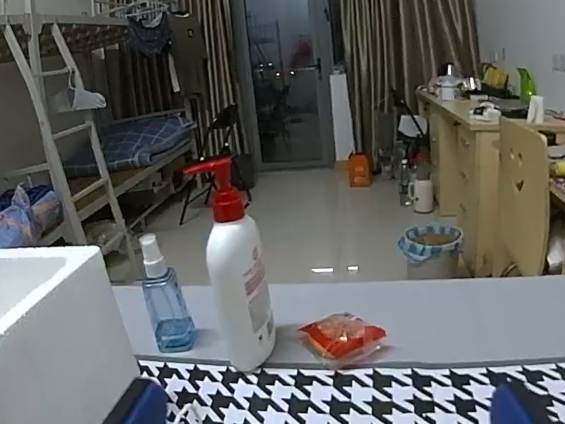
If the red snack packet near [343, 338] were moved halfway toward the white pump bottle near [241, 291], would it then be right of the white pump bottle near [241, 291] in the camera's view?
yes
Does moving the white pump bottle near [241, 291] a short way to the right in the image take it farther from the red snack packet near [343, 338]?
no
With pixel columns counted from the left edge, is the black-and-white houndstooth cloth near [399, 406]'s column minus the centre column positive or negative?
positive
